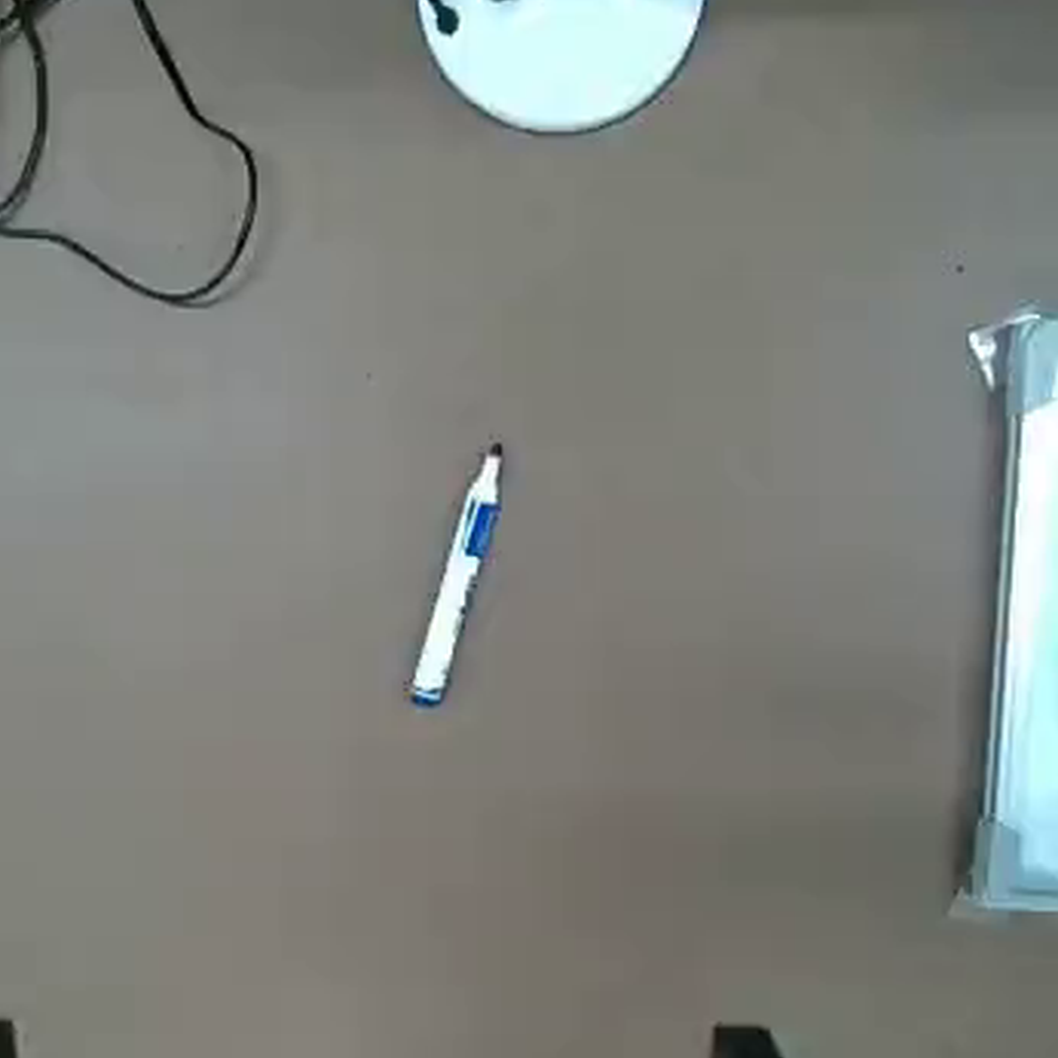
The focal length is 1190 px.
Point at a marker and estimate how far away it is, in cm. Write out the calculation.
Position in the image: (454, 573)
Edge pixels: (422, 706), (500, 445)
Size in pixels = √((500 - 422)² + (706 - 445)²) = 272 px
Real size ≈ 13.8 cm
Depth = focal length × real size / size in pixels = 1190 × 13.8 / 272 = 60.4 cm
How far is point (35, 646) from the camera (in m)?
0.62
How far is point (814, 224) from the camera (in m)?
0.58
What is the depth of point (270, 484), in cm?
60.9
